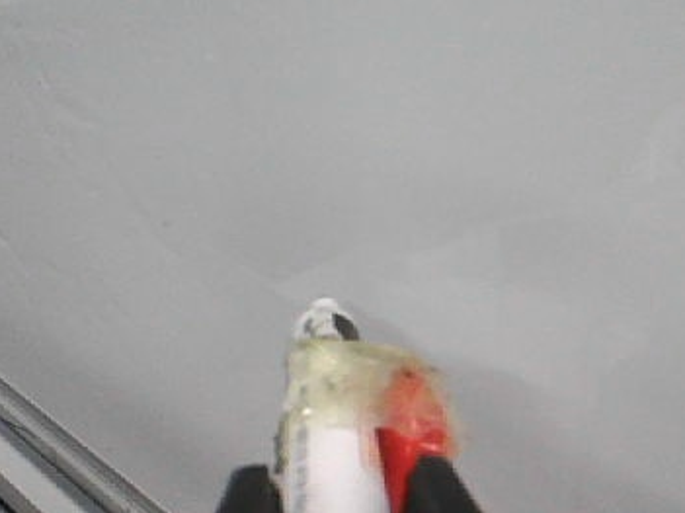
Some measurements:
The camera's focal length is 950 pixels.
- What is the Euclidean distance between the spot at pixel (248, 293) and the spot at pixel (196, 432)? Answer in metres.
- Roughly 0.069 metres.
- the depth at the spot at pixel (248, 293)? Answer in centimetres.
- Roughly 26.4 centimetres.
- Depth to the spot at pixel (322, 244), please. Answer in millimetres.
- Roughly 235 millimetres.
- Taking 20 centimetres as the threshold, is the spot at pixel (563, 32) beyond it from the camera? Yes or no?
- No.
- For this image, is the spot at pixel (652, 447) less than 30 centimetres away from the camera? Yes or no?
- Yes.
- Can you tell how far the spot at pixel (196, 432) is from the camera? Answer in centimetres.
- Roughly 30.9 centimetres.
